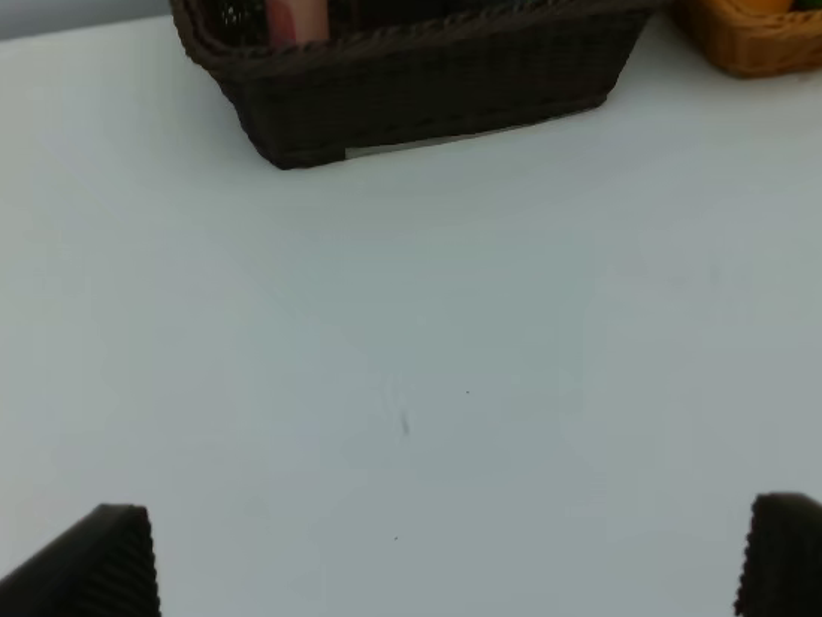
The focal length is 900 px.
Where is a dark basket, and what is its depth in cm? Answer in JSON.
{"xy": [429, 84], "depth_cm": 53.8}
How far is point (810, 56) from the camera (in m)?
0.611
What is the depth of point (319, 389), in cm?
47.4
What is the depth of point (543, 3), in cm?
50.4
